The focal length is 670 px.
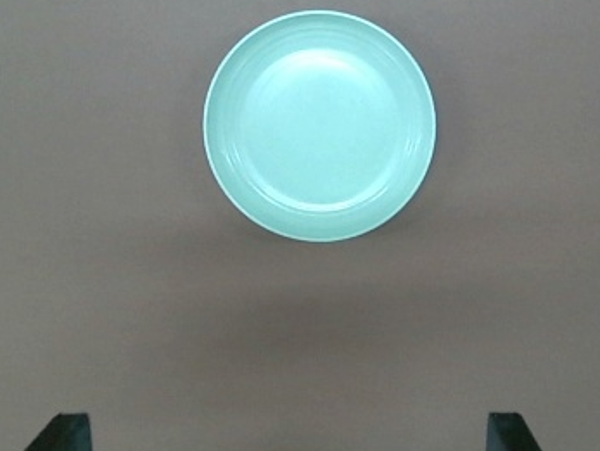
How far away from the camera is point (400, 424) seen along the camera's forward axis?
65.1cm

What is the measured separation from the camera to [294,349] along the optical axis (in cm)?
63.9

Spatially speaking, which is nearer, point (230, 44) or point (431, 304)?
point (230, 44)

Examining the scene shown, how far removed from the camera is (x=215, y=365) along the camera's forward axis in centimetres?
64.6

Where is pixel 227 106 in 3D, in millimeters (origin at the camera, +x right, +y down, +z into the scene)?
(-62, -103, 577)

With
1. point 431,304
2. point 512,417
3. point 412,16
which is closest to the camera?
point 512,417

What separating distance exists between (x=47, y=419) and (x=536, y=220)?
49.8 cm

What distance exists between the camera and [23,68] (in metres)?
0.590

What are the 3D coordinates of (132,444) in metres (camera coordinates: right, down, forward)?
(-0.161, 0.210, 0.669)

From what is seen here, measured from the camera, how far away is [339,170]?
0.591m

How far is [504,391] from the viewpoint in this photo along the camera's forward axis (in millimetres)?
638

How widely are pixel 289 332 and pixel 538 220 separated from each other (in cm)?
25.1

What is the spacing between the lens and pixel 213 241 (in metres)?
0.618

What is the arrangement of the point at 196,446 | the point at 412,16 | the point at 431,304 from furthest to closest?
the point at 196,446 → the point at 431,304 → the point at 412,16

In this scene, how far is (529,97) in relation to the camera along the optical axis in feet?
1.884

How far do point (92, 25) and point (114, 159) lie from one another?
0.119 m

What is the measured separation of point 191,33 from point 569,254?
0.394 metres

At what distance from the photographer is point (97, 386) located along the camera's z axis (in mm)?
656

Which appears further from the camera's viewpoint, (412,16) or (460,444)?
(460,444)

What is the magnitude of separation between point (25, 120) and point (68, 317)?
18.5 cm

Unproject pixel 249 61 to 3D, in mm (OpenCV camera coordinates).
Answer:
(-43, -141, 568)

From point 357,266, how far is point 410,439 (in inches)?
7.10

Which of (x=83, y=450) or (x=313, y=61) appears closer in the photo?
(x=83, y=450)
